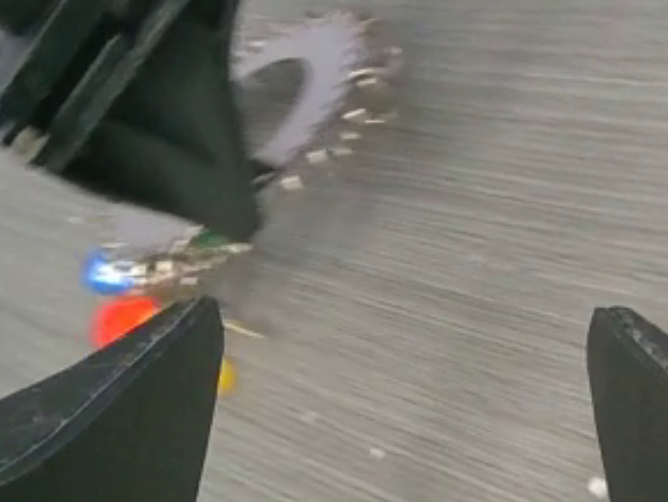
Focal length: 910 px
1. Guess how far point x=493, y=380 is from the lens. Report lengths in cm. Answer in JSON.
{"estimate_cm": 30.2}
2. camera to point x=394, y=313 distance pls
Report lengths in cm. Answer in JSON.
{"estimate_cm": 33.7}
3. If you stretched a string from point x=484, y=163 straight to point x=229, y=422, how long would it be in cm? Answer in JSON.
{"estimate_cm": 14.1}
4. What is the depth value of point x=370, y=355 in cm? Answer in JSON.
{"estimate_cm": 33.5}
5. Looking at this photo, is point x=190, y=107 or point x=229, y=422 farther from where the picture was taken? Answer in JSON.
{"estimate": "point x=229, y=422"}
